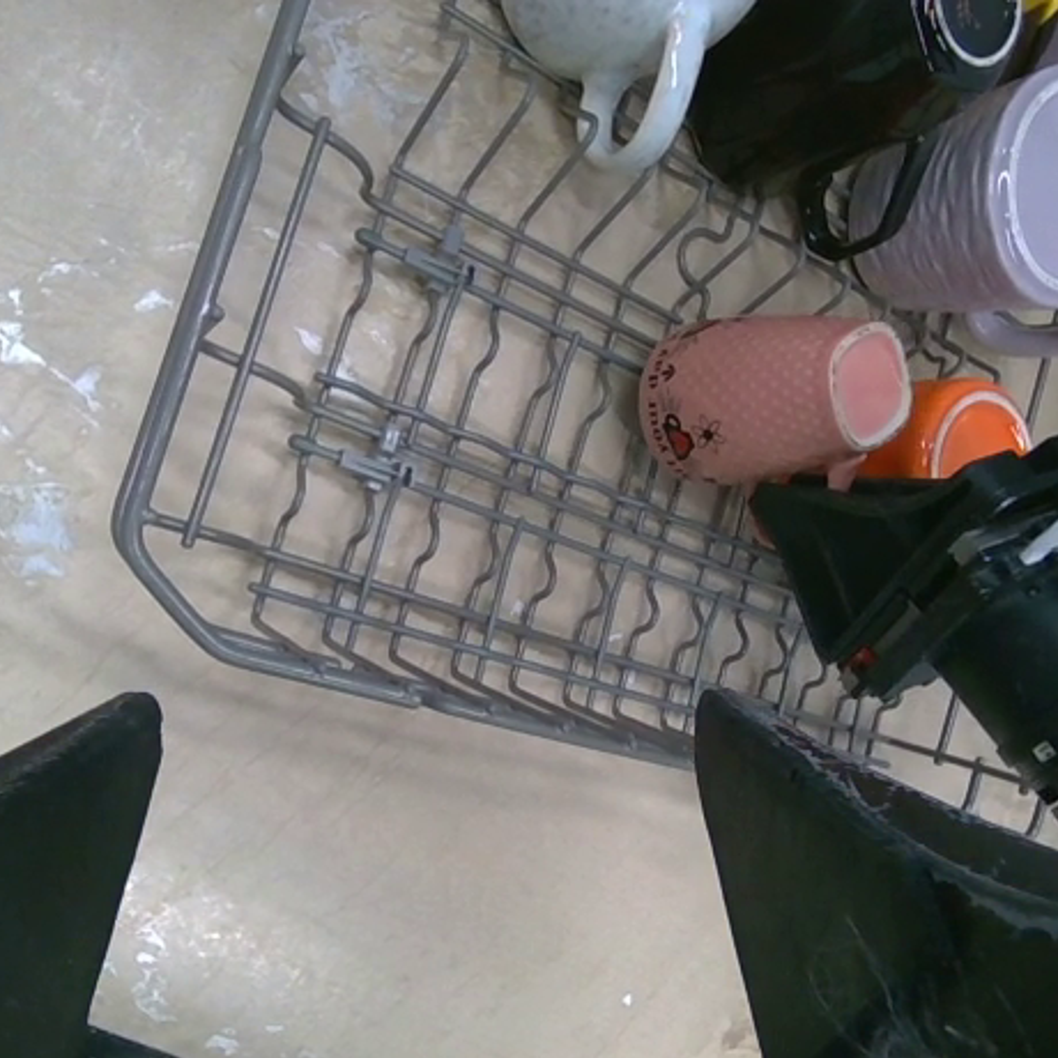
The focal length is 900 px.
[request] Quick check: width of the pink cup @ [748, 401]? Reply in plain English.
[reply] Probably around 6.0 cm.
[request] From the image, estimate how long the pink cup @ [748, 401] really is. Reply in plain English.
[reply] Estimated 10.6 cm.
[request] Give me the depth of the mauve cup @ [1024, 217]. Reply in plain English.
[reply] Estimated at 37.6 cm.
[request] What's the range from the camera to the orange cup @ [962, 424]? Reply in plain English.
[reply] Depth: 36.9 cm.
